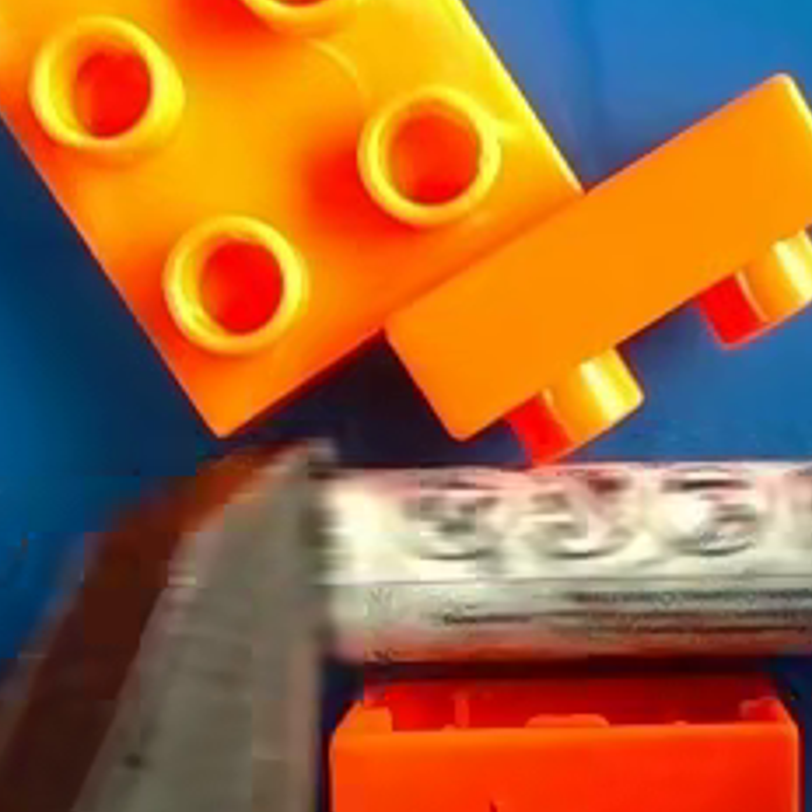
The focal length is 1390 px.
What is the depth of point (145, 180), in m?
0.10
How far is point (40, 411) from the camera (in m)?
0.11
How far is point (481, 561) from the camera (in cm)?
9.8
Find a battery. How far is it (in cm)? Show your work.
Location: (666, 554)
Edges: (673, 464), (679, 656)
Size in the image = √((679 − 673)² + (656 − 464)²) = 192 px
Physical size ≈ 1.4 cm
Distance = focal length × physical size ÷ size in the image = 1390 × 1.4 ÷ 192 = 10.1 cm
